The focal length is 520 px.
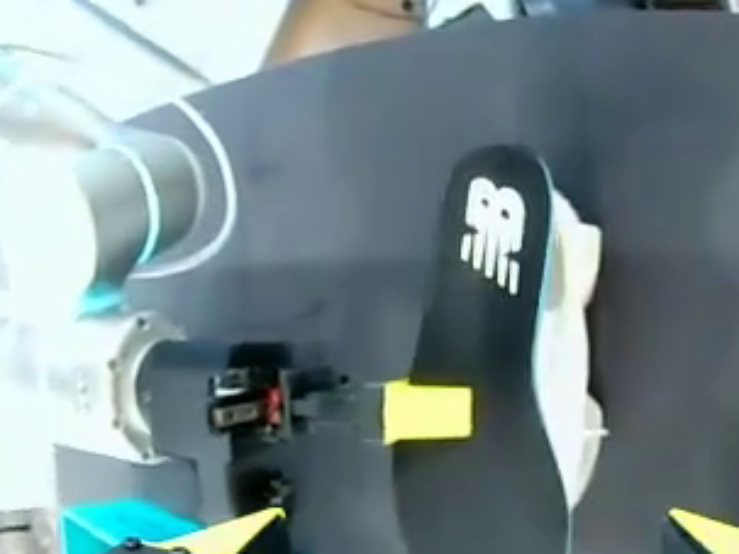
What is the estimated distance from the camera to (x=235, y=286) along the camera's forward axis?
0.655 metres

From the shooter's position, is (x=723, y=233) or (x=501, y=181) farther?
(x=723, y=233)

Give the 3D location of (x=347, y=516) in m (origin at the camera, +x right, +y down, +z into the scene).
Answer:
(-0.032, 0.256, 0.518)

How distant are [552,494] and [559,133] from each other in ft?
1.281

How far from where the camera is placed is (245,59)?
1.830 metres

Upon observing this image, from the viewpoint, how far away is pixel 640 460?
1.278 feet

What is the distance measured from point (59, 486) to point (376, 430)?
934 millimetres

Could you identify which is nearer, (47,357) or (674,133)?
(47,357)

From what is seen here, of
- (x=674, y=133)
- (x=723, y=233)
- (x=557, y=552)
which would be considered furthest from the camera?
(x=674, y=133)

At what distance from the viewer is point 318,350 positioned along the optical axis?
22.59 inches

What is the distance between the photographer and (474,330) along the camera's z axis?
24.2 cm

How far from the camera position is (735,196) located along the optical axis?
391mm

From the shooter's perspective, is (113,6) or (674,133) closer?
(674,133)

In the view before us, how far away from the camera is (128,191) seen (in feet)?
1.118

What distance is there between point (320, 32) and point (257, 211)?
136.7 cm

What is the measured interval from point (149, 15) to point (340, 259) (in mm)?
2704

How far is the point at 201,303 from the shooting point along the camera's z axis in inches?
26.87

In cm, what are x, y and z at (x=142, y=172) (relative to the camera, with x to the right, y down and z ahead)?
(-17.2, -8.0, 35.7)

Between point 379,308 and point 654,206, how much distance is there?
0.979ft

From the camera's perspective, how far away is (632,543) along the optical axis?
0.374 metres

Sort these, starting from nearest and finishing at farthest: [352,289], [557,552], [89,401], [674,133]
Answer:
[557,552]
[89,401]
[674,133]
[352,289]

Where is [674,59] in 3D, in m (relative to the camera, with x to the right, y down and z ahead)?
(0.307, -0.242, 0.443)

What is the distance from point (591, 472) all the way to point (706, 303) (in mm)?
186
